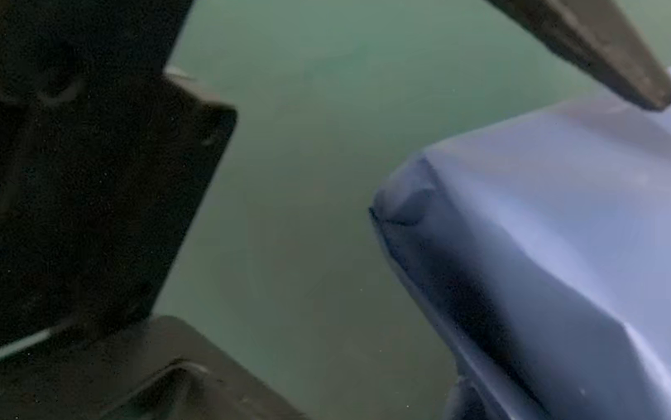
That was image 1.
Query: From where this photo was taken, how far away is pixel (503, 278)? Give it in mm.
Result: Estimated at 94 millimeters.
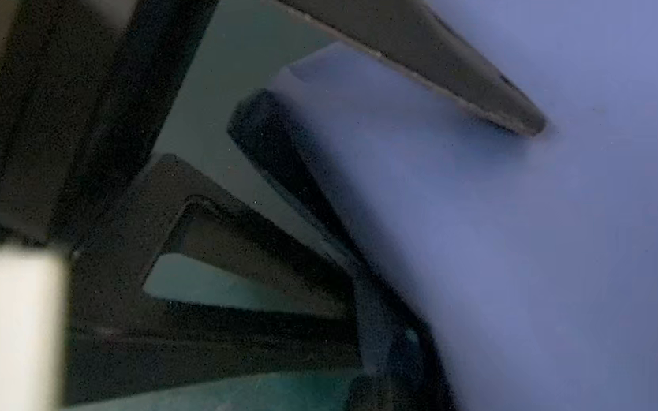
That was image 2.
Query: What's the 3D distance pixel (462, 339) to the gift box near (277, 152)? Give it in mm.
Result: I get 65 millimeters.
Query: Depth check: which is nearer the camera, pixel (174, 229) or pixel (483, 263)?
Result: Closer: pixel (483, 263)
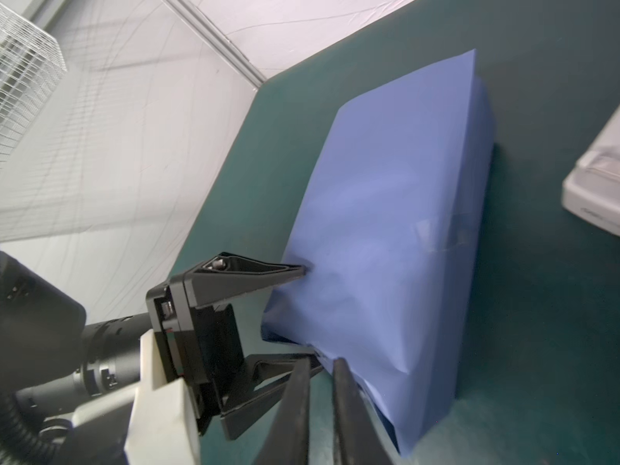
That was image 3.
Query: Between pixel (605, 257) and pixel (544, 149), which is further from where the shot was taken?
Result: The more distant is pixel (544, 149).
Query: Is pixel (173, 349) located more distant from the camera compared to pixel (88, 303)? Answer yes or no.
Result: No.
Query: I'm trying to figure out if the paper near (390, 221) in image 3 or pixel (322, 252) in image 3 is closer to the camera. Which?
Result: That would be the paper near (390, 221) in image 3.
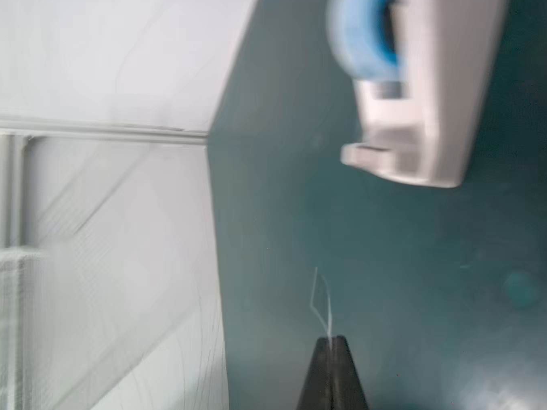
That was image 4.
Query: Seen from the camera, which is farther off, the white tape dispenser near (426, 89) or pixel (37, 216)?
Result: Pixel (37, 216) is the farther one.
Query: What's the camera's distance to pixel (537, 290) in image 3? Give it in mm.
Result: Roughly 162 millimeters.
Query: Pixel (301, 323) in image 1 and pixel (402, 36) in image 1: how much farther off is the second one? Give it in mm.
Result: Pixel (402, 36) in image 1 is 197 millimeters farther back.
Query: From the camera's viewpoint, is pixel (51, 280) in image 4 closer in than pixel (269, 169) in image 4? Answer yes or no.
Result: No.
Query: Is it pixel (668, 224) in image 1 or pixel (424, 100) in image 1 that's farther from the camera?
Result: It's pixel (424, 100) in image 1.
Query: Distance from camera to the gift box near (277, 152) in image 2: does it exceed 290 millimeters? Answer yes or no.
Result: No.
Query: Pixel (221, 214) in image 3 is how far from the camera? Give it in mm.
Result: The camera is 567 millimeters from pixel (221, 214) in image 3.
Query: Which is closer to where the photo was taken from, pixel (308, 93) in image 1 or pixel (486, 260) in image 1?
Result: It looks like pixel (486, 260) in image 1 is nearer.
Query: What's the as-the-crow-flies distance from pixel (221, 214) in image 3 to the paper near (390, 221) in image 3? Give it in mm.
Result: Roughly 466 millimeters in a straight line.
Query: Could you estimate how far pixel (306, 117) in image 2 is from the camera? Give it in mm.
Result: The camera is 125 millimeters from pixel (306, 117) in image 2.
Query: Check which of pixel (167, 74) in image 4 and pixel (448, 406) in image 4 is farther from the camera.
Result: Pixel (167, 74) in image 4, by depth.
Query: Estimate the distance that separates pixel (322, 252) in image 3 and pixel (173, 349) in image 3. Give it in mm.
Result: Somewhere around 115 millimeters.
